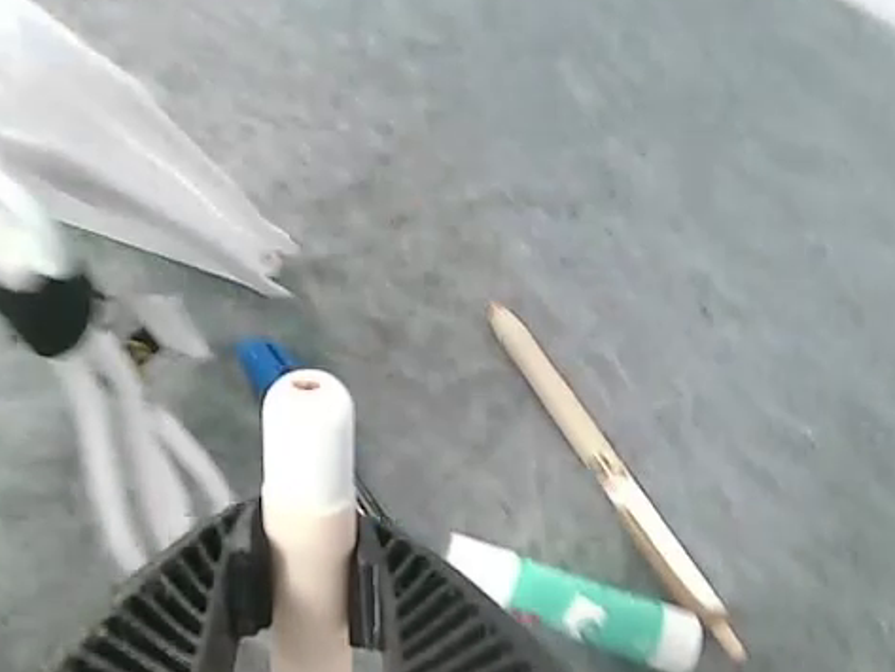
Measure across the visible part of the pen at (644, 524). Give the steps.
True span: about 14.9 cm
Edge pixels: (490, 306), (741, 661)
Span in pixels = sqrt((741 - 490)^2 + (661 - 306)^2) = 435 px
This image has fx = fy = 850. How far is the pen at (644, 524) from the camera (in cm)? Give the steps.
Distance = focal length * true span / span in pixels = 850 * 14.9 / 435 = 29.1 cm
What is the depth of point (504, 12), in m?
0.389
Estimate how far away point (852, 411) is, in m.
0.318
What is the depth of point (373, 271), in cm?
33.4
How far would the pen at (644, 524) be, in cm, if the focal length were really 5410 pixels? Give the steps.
Distance = focal length * true span / span in pixels = 5410 * 14.9 / 435 = 185.3 cm
